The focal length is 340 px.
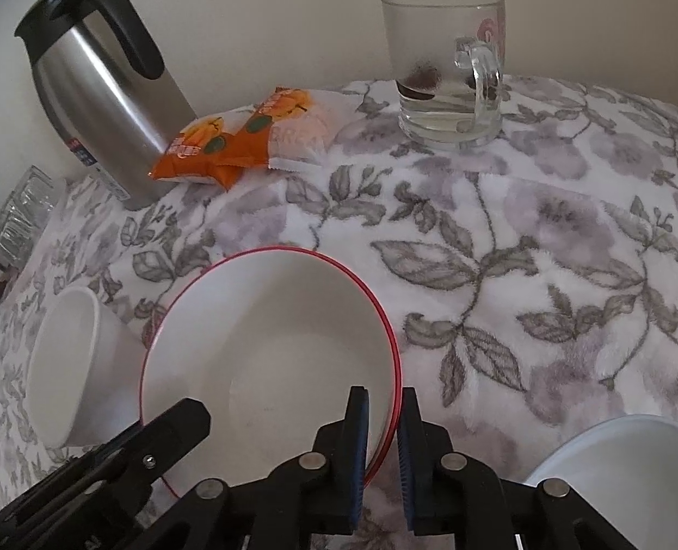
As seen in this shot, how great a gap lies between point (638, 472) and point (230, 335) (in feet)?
0.679

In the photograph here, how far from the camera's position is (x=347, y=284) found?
0.134 metres

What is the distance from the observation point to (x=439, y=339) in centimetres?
16.0

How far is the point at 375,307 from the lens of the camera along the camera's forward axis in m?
0.122

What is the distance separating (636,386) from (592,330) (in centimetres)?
4.1

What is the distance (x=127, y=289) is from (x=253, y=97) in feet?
0.887

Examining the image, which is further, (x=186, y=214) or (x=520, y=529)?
(x=186, y=214)

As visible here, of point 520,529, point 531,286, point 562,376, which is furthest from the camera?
point 531,286

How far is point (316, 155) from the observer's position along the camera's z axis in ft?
0.780

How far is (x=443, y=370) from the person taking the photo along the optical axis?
152mm

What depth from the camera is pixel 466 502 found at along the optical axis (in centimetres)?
5.7

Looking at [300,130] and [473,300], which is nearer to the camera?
[473,300]

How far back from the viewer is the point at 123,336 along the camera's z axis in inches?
7.27

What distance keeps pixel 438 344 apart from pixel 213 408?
0.120 m

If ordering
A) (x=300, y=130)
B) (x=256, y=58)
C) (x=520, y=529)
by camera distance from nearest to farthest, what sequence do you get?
(x=520, y=529)
(x=300, y=130)
(x=256, y=58)

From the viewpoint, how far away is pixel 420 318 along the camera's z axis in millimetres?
169

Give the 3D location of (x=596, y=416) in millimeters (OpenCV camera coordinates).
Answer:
(124, 67, 115)

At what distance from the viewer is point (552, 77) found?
0.884ft

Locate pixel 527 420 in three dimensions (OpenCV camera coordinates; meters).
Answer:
(0.088, 0.068, 0.128)

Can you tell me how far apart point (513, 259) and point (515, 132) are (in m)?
0.122

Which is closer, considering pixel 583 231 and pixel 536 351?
pixel 536 351

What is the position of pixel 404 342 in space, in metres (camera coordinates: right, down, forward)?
(0.033, 0.034, 0.165)

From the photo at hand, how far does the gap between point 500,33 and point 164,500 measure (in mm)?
361
